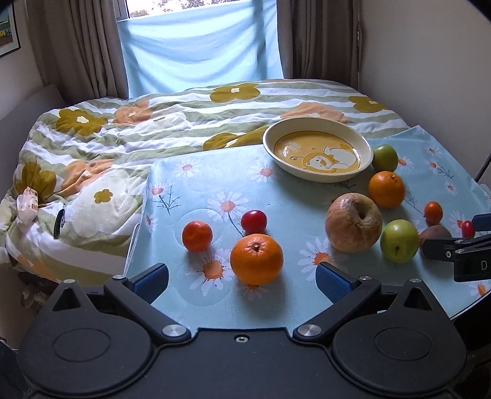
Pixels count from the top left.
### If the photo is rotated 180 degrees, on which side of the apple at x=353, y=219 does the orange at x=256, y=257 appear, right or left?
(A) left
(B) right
(B) right

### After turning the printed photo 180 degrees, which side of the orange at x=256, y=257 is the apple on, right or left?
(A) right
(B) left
(B) left

